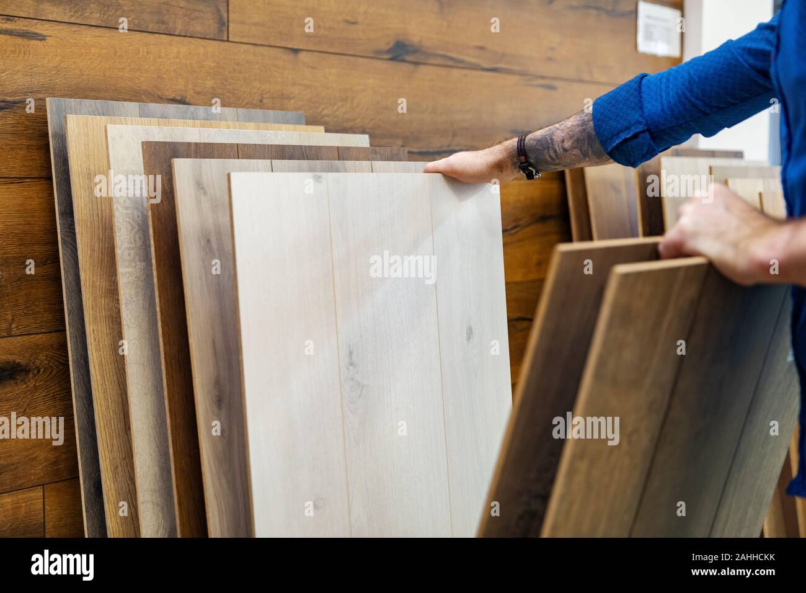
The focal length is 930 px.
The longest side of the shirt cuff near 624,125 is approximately 0.13 meters.
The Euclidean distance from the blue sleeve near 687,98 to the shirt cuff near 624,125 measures 0.11 meters.
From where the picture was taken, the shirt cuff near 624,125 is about 1.52 meters away.
